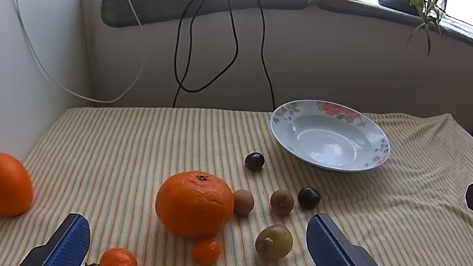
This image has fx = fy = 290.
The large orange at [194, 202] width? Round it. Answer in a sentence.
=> The real width of the large orange at [194, 202] is roughly 0.07 metres.
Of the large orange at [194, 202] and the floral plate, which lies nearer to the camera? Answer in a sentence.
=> From the camera's viewpoint, the closer of the large orange at [194, 202] and the floral plate is the large orange.
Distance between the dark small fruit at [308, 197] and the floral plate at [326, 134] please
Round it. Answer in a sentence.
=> The straight-line distance between the dark small fruit at [308, 197] and the floral plate at [326, 134] is 0.16 metres.
